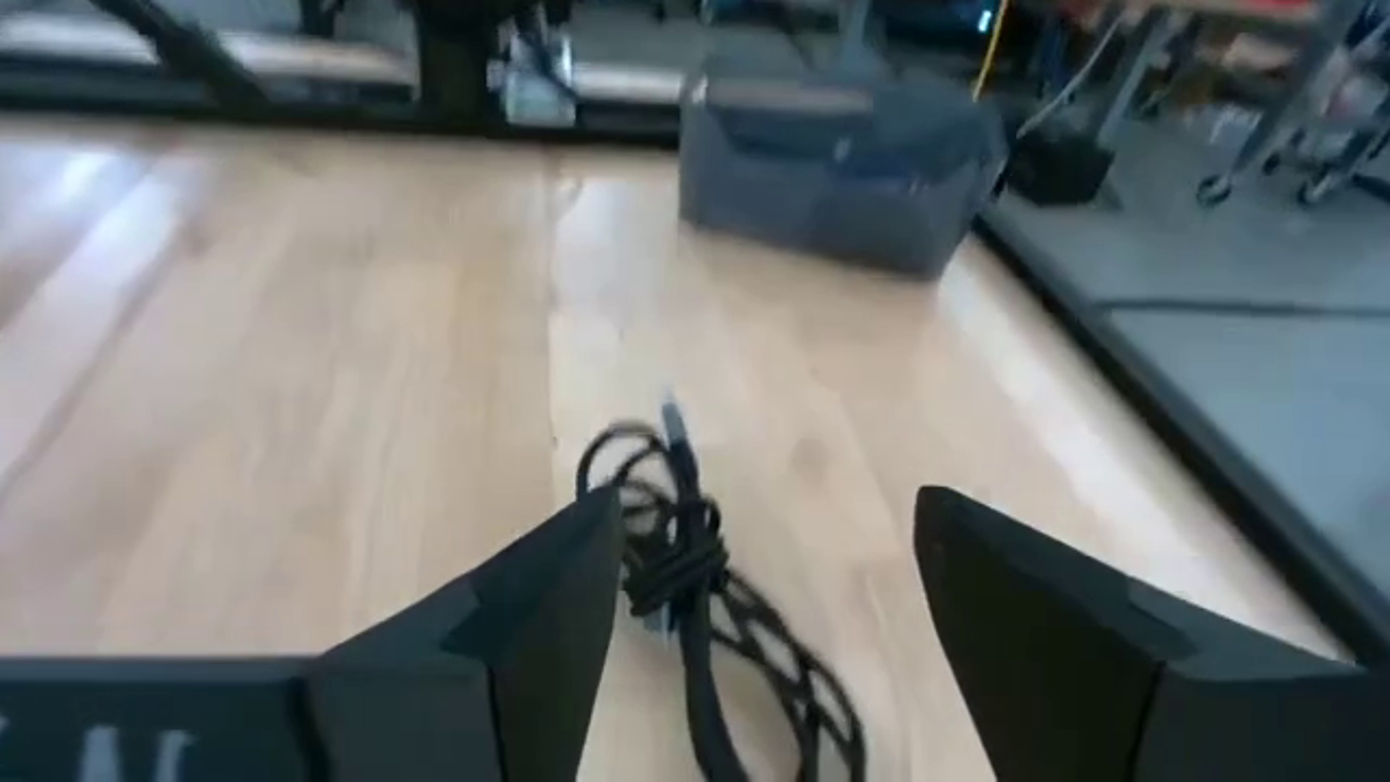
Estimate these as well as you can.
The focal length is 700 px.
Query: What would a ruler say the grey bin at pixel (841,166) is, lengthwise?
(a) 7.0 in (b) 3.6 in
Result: (a)
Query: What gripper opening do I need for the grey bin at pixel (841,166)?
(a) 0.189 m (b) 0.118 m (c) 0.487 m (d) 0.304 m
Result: (b)
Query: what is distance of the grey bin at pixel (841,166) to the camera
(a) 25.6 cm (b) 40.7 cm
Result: (b)
